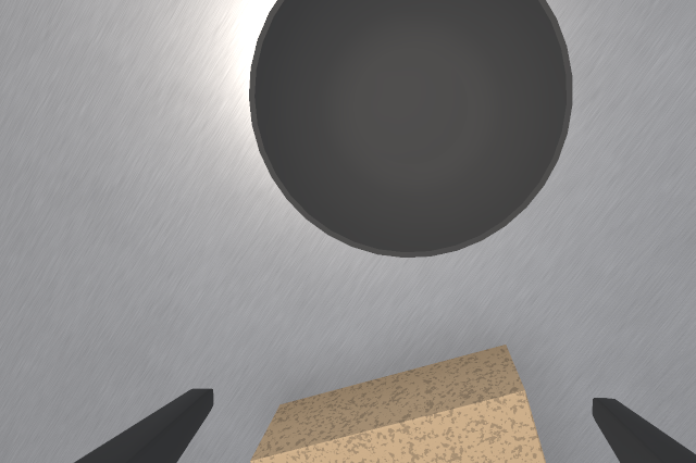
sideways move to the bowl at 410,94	right: 3 millimetres
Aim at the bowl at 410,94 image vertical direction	up
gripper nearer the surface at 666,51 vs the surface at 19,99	the surface at 666,51
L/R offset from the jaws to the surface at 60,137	left: 221 millimetres
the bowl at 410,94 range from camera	263 millimetres
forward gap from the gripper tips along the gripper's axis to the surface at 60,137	164 millimetres
